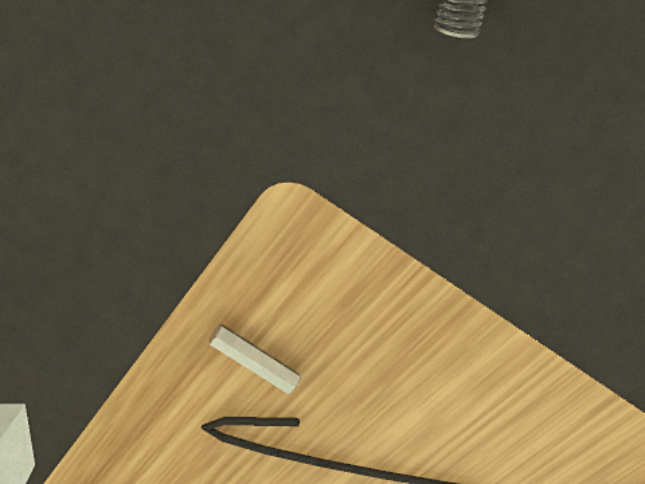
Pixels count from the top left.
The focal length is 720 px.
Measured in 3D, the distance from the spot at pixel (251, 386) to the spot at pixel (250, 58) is 12.4 cm.
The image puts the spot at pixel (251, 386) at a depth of 26.8 cm.
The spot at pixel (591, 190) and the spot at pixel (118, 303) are 16.2 cm apart.
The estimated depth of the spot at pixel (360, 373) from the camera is 25.9 cm.
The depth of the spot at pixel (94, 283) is 25.2 cm.
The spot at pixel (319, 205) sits 22.5 cm from the camera.
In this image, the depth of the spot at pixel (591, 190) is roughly 21.2 cm.
